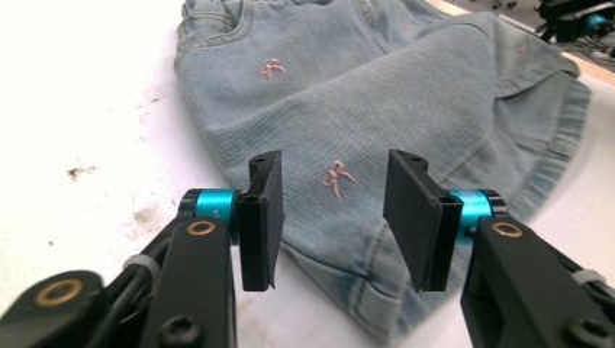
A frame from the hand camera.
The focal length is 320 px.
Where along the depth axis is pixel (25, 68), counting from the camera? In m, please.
0.225
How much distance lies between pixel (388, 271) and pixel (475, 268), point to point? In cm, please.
7.5
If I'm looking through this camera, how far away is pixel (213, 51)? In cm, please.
23.2
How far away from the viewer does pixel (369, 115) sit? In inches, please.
7.9
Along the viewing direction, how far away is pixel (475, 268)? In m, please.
0.073
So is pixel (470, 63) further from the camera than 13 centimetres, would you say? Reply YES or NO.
YES
